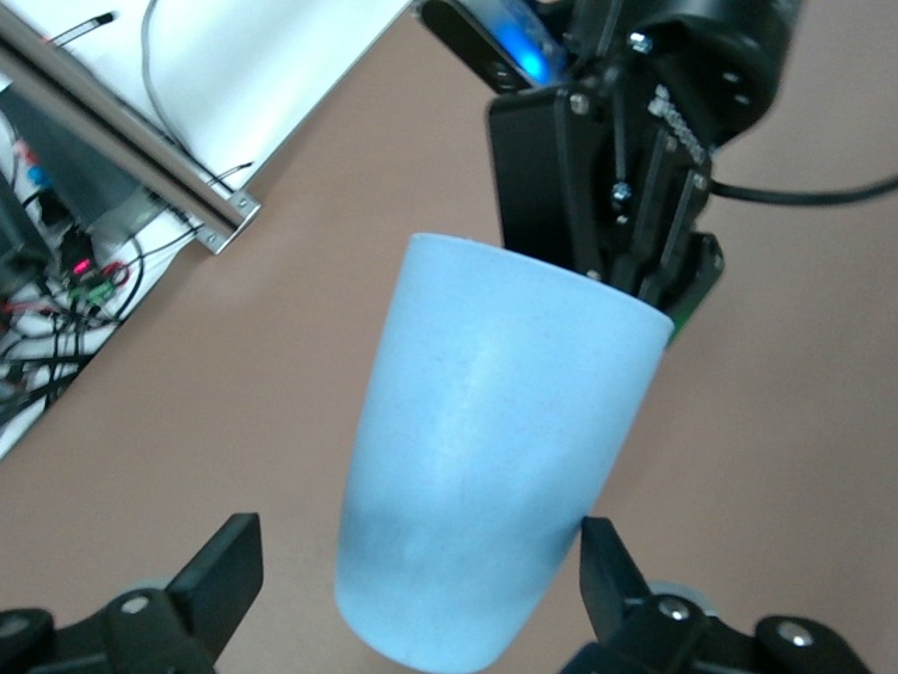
- lateral and vertical gripper move to the cup seen at (515, 364) (m): right by 0.026, up by 0.060
